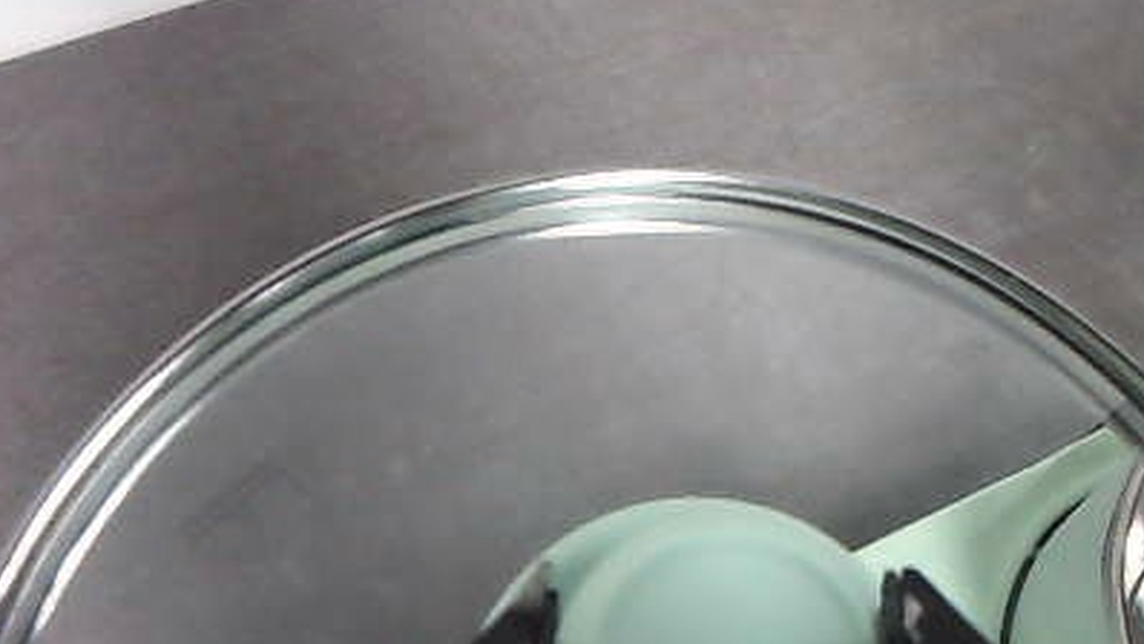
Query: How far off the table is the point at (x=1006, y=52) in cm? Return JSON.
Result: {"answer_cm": 0.0}
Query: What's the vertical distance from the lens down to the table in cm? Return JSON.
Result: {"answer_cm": 42.0}
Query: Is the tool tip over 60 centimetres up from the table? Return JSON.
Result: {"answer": false}
